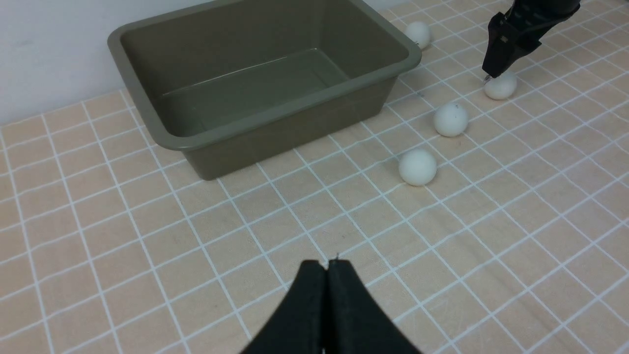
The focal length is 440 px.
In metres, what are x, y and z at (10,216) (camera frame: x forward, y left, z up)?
(0.456, 0.314, -0.034)

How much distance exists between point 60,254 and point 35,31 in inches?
10.13

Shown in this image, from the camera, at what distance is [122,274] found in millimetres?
417

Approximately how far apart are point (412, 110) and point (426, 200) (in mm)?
156

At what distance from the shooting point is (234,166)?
0.491 meters

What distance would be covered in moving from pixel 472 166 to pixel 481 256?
0.127 m

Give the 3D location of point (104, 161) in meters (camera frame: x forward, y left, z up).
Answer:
(0.510, 0.243, 0.024)

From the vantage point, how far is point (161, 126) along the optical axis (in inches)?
16.41

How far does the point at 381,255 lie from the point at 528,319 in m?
0.140

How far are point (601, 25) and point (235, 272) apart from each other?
0.746m

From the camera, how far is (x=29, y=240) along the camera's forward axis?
0.438 m

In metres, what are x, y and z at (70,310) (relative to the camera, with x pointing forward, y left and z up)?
(0.392, 0.216, -0.113)

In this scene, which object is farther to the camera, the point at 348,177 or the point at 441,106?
the point at 441,106

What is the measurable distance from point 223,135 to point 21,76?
0.296 metres

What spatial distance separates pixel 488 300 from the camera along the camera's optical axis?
1.344 feet

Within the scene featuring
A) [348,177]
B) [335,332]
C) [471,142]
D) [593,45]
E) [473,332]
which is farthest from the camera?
[593,45]

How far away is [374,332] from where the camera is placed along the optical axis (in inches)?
3.16

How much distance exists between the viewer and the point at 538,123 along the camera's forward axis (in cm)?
58.1

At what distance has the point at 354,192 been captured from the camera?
1.609ft

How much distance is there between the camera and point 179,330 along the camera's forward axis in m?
0.383

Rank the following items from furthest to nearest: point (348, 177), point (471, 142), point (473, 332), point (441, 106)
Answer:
1. point (441, 106)
2. point (471, 142)
3. point (348, 177)
4. point (473, 332)

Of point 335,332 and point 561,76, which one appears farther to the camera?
point 561,76
